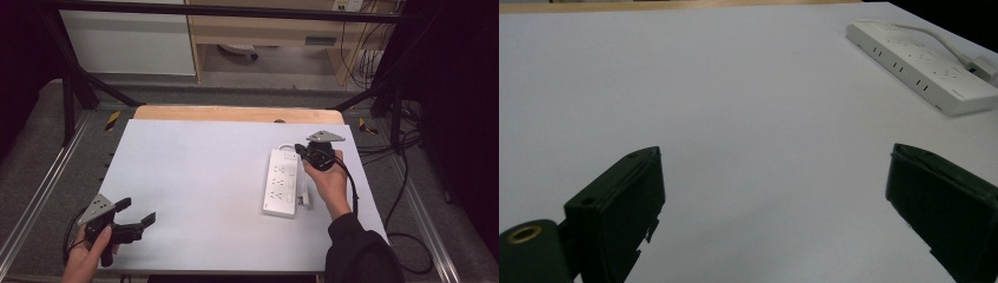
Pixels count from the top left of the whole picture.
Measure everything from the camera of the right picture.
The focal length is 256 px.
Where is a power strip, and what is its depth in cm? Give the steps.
Location: (921, 64)
Edges: (855, 22), (982, 109)
Size in pixels = √((982 - 855)² + (109 - 22)²) = 154 px
Physical size ≈ 21.2 cm
Distance from the camera = focal length × physical size / size in pixels = 256 × 21.2 / 154 = 35.2 cm
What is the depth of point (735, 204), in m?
0.175
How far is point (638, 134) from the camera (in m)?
0.206
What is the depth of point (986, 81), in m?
0.345
